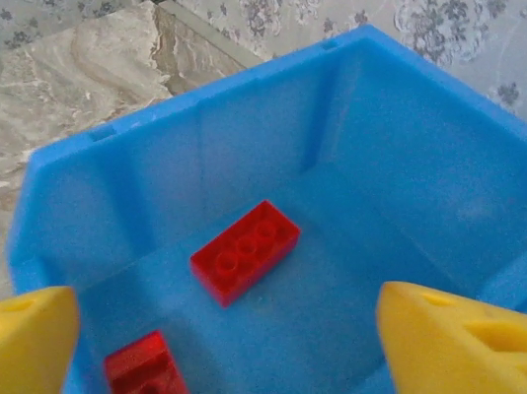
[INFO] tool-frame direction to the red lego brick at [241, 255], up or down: down
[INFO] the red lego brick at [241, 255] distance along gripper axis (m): 0.113
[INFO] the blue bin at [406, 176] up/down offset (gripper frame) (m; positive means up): -0.040
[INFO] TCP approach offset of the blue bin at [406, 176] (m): 0.141
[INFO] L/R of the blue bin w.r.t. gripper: right
